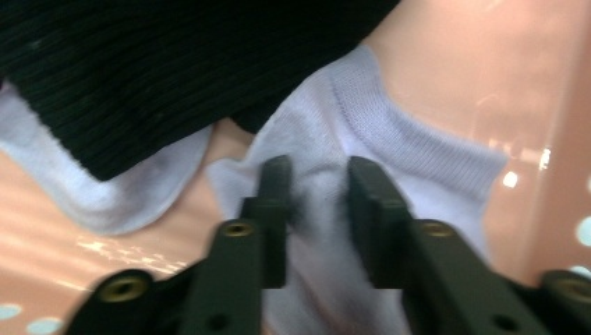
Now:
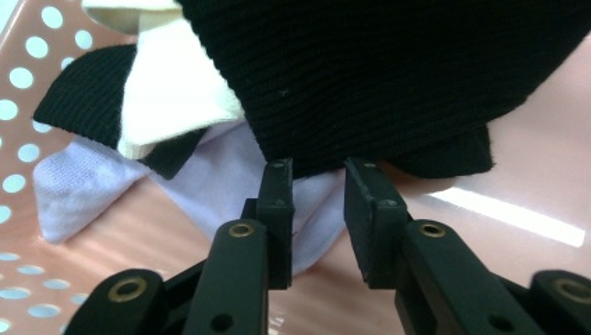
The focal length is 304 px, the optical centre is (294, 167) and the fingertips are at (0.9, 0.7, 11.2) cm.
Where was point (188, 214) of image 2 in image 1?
[23, 164]
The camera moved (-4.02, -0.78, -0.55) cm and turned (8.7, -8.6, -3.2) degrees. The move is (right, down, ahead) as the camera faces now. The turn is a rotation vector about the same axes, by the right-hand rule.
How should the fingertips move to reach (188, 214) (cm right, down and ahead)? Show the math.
Match in image 1: (23, 164)
Lens distortion: small
Without the rotation = (23, 164) rotated by (-8.7, 8.6, 3.2) degrees = (94, 196)
Shift in x = 94 - 188 = -94 px
Pixels from centre = 94 - 294 = -200 px
Depth = (focal length * move right - pixels from centre * move ahead) / shift = (304 * (-4.02) - (-200) * (-0.55)) / (-94) = (-1222.08 - 110) / (-94) = -1332.08 / (-94) = 14.2 cm
Right of the camera = (x - centre x) * depth / focal length = (188 - 294) * 14.2 / 304 = -5.0 cm
Down from the camera = (y - centre y) * depth / focal length = (214 - 167) * 14.2 / 304 = 2.2 cm
From the fingertips = (right, down, depth) - fingertips = (-5.0, 2.2, 14.2) - (0.9, 0.7, 11.2) = (-5.9, 1.5, 3.0) cm
Would closing now pinch that exact spot? no
